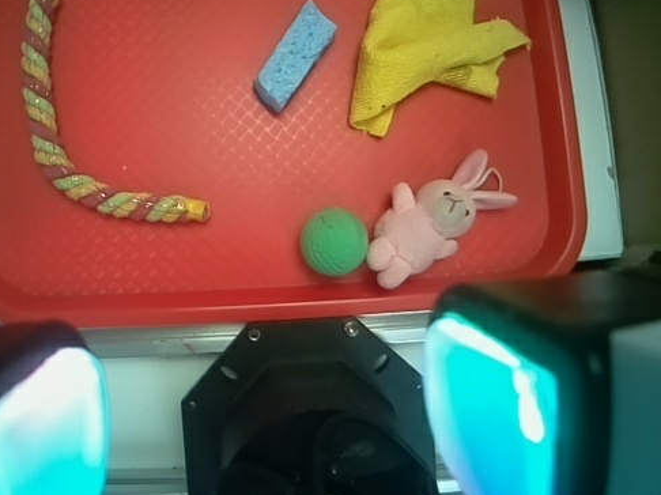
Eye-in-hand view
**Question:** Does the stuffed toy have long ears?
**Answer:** Yes, it does.

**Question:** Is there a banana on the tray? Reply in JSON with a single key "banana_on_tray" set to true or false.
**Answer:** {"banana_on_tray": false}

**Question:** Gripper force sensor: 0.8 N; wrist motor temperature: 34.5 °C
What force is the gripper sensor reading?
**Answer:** 0.8 N

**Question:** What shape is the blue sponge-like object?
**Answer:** It is a long rectangular block.

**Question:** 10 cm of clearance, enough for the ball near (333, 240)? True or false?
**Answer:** true

